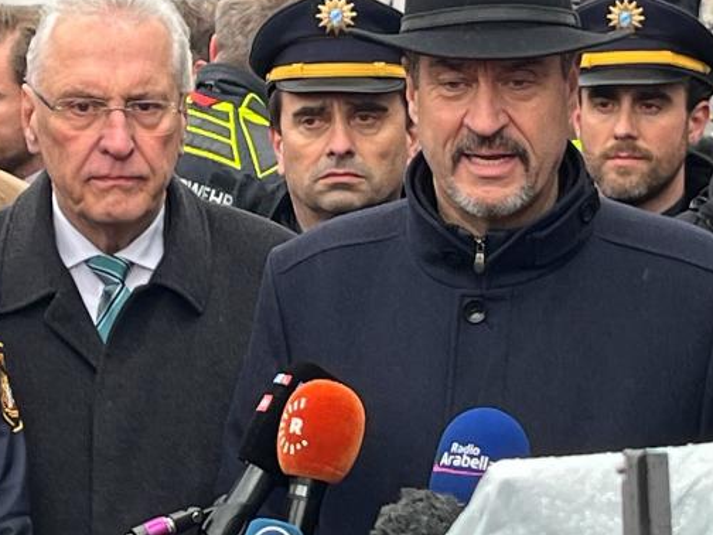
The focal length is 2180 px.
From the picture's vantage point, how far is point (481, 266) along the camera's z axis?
364cm

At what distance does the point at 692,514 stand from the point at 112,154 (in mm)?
2834

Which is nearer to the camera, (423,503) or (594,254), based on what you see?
(423,503)

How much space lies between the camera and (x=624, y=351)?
11.9 feet

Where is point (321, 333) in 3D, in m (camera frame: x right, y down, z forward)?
(-0.06, 0.11, 3.76)

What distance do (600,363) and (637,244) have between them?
0.23 m

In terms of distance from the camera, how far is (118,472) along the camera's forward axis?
4259 mm

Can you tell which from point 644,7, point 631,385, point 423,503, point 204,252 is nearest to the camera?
point 423,503

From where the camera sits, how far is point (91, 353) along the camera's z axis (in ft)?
14.4

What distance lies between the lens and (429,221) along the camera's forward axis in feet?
12.1

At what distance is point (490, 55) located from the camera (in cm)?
358

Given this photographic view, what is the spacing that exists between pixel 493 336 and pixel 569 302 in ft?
0.47

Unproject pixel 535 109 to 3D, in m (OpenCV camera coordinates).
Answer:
(0.30, -0.26, 3.65)

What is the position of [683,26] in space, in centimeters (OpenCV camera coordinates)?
(89, -65, 592)

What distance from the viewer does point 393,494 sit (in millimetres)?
3551

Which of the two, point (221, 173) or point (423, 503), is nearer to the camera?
point (423, 503)

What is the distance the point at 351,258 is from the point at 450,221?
203mm

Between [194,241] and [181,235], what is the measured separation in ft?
0.10

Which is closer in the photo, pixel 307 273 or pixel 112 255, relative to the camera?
pixel 307 273

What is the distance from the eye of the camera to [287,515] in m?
2.76

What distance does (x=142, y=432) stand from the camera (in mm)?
4300

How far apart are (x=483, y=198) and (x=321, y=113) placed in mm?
2168

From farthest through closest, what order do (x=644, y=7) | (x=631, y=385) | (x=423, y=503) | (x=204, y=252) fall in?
(x=644, y=7) > (x=204, y=252) > (x=631, y=385) > (x=423, y=503)
